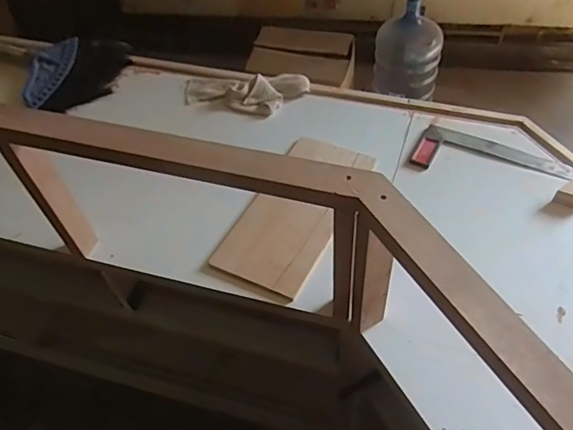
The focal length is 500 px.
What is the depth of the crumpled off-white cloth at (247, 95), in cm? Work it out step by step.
Endpoints: (184, 92), (309, 92)
Physical size: about 28.5 cm
Size in the image = 309 - 184 = 125 px
Distance = focal length * physical size / size in the image = 500 * 28.5 / 125 = 114.0 cm
